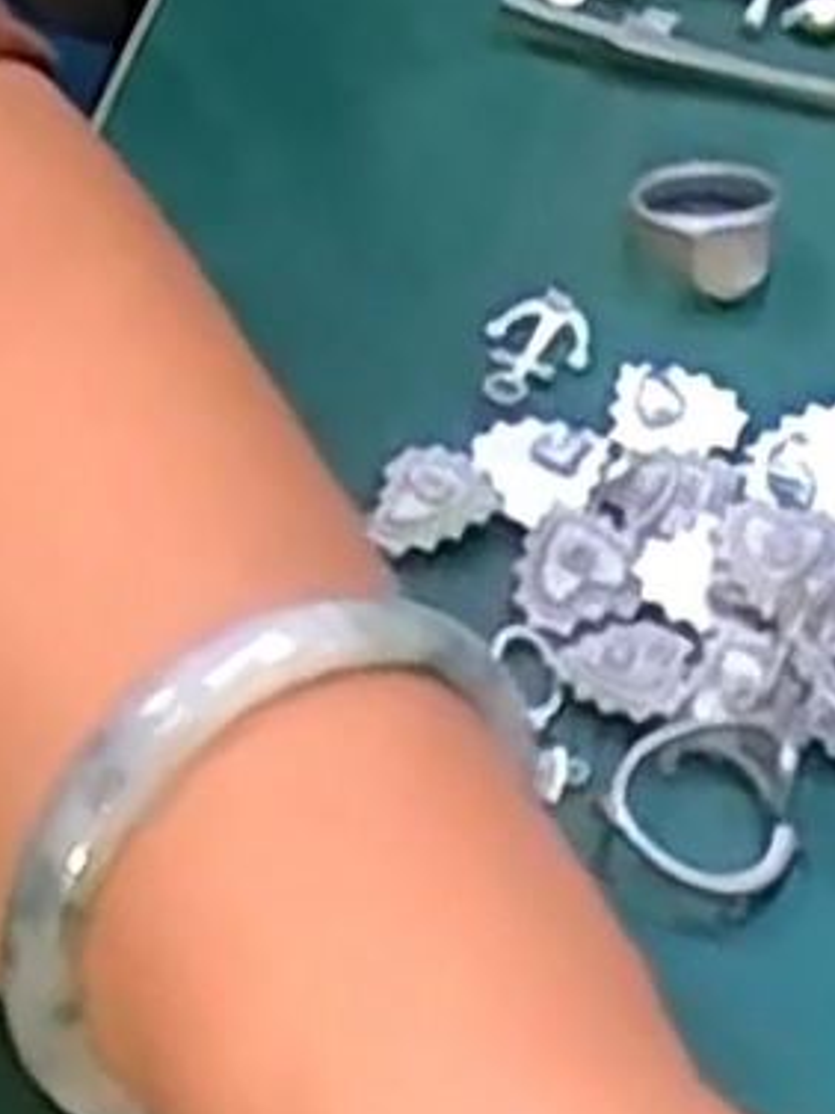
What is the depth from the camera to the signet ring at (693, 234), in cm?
37.2
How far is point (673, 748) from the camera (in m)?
0.305
